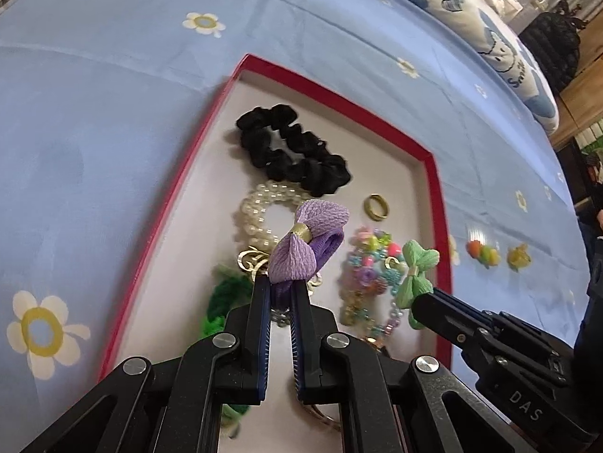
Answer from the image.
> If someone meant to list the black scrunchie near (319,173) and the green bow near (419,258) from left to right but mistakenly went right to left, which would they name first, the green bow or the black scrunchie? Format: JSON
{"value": "the green bow"}
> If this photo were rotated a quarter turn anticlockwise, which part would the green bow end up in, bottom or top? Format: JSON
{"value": "top"}
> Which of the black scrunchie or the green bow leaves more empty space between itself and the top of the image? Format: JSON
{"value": "the green bow"}
